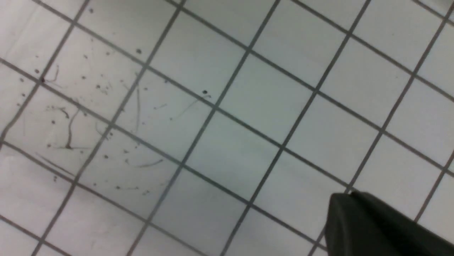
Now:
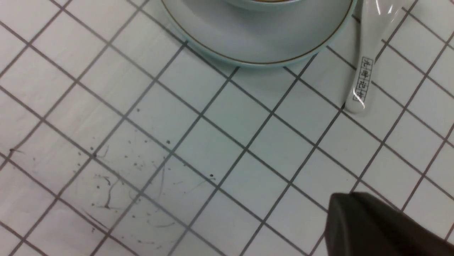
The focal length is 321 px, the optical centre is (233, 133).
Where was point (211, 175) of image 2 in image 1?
[204, 91]
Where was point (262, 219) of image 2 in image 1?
[281, 144]
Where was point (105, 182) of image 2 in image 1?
[61, 114]
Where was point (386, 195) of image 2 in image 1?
out of view
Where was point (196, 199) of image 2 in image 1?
[188, 125]
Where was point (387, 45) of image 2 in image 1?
out of view
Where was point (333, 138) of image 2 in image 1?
[373, 21]
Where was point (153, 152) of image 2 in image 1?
[120, 67]
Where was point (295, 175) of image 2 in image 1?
[322, 79]
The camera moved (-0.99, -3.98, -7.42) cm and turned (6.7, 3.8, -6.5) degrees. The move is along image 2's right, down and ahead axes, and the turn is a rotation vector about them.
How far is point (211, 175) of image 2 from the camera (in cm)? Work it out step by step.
Same point in image 1: (204, 91)
Lens distortion: small
With the camera's turn undone = (204, 91) rotated by (-6.7, -3.8, 6.5) degrees = (186, 124)
Disparity in y = 124 - 175 = -51 px
Pixels from centre = 124 - 133 = -9 px
Depth = (focal length * move down - pixels from centre * move ahead) / disparity = (321 * (-3.98) - (-9) * (-7.42)) / (-51) = (-1277.58 - 66.78) / (-51) = -1344.36 / (-51) = 26.4 cm
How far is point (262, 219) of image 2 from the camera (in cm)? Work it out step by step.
Same point in image 1: (281, 144)
Lens distortion: small
With the camera's turn undone = (281, 144) rotated by (-6.7, -3.8, 6.5) degrees = (256, 186)
Disparity in y = 186 - 219 = -33 px
Pixels from centre = 186 - 133 = 53 px
Depth = (focal length * move down - pixels from centre * move ahead) / disparity = (321 * (-3.98) - 53 * (-7.42)) / (-33) = (-1277.58 - (-393.26)) / (-33) = -884.32 / (-33) = 26.8 cm
